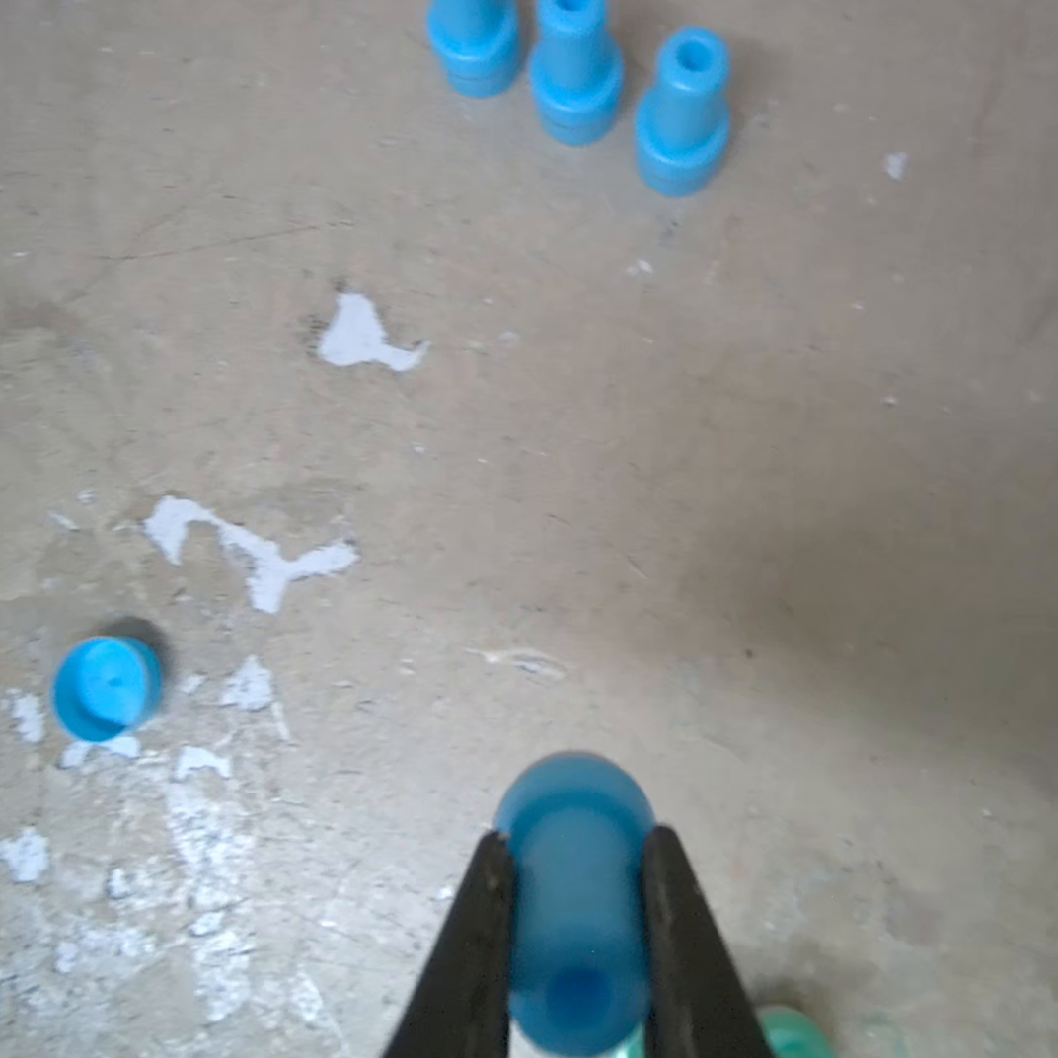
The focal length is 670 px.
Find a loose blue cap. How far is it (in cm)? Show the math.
Position in the image: (104, 689)
Edges: (52, 689), (162, 689)
Span in pixels = 162 - 52 = 110 px
Real span ≈ 3.1 cm
Distance = focal length * real span / span in pixels = 670 * 3.1 / 110 = 18.9 cm
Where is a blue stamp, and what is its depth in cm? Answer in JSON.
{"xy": [575, 916], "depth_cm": 7.9}
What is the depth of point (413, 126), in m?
0.203
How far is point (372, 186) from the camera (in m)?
0.201
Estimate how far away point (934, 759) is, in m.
0.178
